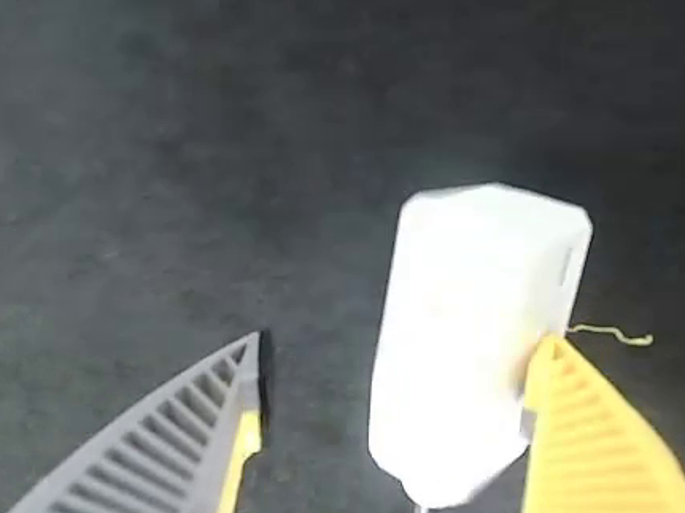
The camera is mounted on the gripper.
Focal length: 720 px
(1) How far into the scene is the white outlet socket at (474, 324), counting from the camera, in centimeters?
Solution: 12.5
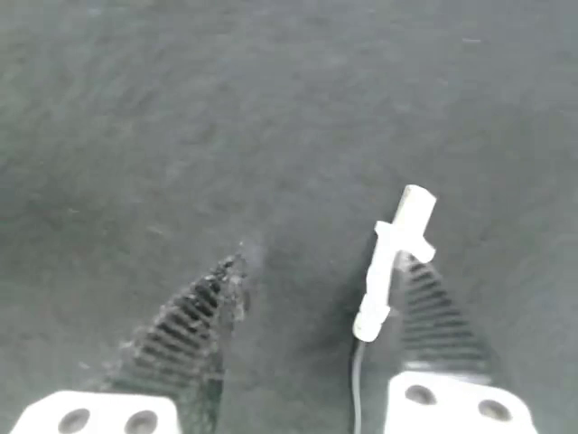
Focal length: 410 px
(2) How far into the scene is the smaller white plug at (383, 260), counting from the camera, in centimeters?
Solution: 14.0
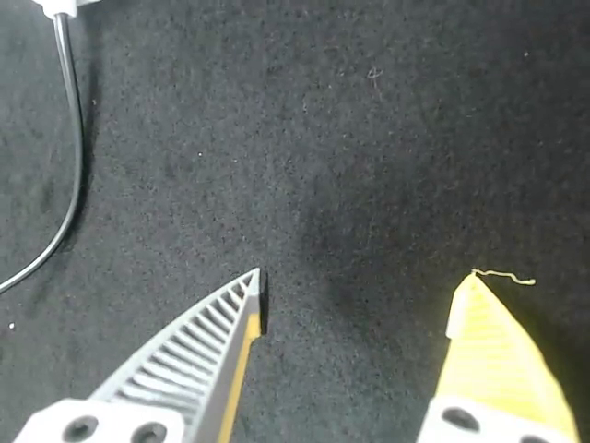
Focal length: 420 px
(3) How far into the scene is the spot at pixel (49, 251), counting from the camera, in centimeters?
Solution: 21.3
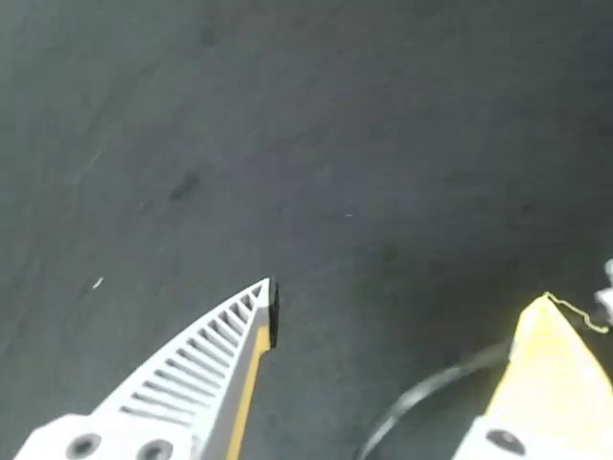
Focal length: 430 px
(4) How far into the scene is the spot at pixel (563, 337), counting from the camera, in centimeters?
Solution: 10.8
